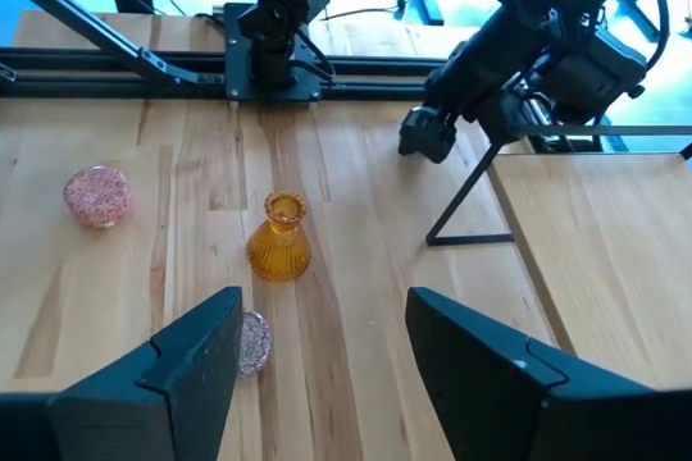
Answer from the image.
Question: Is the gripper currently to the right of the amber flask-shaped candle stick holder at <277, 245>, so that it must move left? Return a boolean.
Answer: True

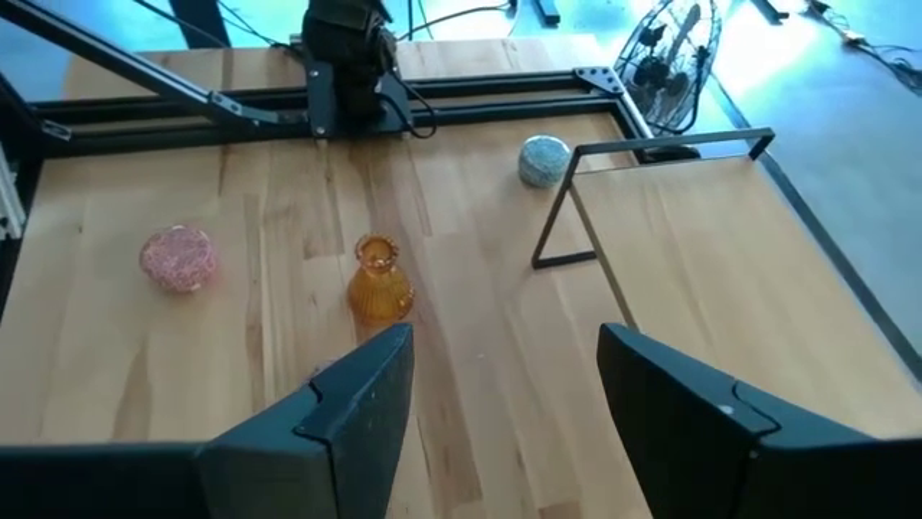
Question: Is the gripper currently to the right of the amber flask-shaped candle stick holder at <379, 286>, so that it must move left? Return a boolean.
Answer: True

